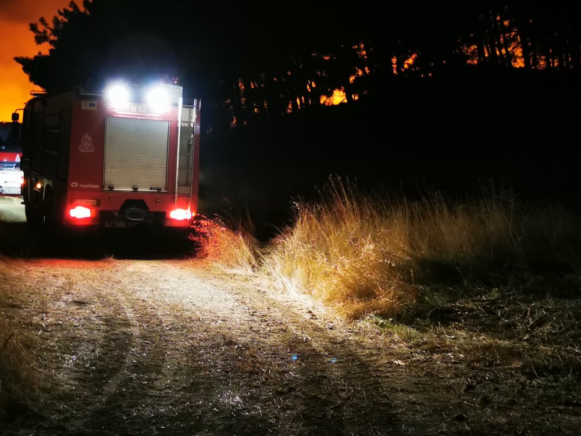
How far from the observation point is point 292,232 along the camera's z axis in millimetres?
12066

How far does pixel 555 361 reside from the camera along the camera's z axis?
6.24m

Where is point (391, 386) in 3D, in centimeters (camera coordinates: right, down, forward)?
(81, 136, 567)

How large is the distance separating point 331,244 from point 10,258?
18.3ft

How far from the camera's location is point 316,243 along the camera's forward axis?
34.8ft

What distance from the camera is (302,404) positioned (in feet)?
16.9

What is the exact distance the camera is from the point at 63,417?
460 centimetres

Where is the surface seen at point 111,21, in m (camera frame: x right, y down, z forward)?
(-8.50, -9.33, 32.61)

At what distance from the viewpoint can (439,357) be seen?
6563 millimetres

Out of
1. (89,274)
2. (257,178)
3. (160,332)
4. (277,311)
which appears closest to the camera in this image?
(160,332)

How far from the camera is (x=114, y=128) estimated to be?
1336 cm

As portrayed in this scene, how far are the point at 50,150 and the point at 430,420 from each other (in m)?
12.4

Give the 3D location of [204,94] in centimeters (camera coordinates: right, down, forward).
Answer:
(-455, -653, 3661)

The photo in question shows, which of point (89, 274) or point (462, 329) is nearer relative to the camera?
point (462, 329)

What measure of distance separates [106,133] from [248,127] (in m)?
29.0

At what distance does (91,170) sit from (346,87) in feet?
74.9

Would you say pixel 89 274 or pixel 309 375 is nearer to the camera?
pixel 309 375

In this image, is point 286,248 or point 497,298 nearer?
point 497,298

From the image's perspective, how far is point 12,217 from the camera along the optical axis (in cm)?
1907

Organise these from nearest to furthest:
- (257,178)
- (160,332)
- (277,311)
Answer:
(160,332) → (277,311) → (257,178)

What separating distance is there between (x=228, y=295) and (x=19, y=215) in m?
12.7

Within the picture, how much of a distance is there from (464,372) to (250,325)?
8.19ft

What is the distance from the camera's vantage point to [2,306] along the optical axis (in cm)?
757
